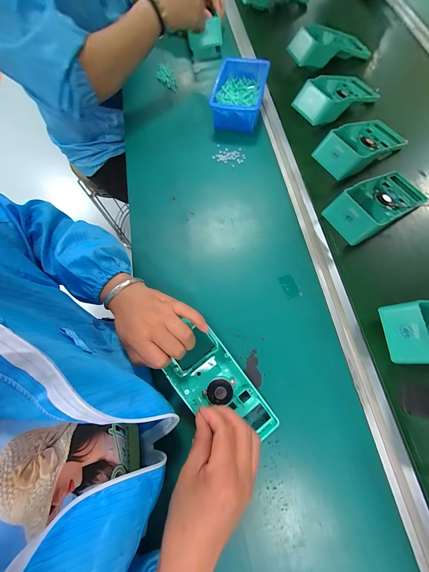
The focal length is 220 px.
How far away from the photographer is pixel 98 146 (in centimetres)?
63.3

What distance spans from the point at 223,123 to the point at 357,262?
378mm

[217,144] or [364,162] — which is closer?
[364,162]

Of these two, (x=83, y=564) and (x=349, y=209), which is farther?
(x=349, y=209)

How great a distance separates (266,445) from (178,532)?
142mm

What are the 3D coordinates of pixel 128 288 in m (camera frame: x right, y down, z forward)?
(-0.117, 0.003, 0.304)

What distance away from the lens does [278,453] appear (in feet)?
0.953

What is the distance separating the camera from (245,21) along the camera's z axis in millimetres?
645

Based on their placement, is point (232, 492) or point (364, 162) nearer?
point (232, 492)

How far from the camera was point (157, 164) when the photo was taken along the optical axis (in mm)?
482

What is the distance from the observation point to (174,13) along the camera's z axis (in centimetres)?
45.2

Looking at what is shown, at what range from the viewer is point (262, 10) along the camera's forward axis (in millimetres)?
637

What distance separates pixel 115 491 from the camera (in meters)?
0.192

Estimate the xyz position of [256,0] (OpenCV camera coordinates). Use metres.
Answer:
(0.115, -0.791, 0.618)

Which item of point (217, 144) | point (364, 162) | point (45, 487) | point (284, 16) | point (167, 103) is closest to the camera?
point (45, 487)

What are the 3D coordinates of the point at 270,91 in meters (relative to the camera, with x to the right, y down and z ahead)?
(0.133, -0.462, 0.531)

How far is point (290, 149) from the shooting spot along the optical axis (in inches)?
17.93

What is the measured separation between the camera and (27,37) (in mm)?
350

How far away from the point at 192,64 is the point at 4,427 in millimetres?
779

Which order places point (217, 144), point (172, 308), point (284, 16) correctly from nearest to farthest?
point (172, 308), point (217, 144), point (284, 16)

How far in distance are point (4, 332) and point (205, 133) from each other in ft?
1.646

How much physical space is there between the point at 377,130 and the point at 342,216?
0.819ft

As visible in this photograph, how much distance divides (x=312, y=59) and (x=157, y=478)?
81.3 cm
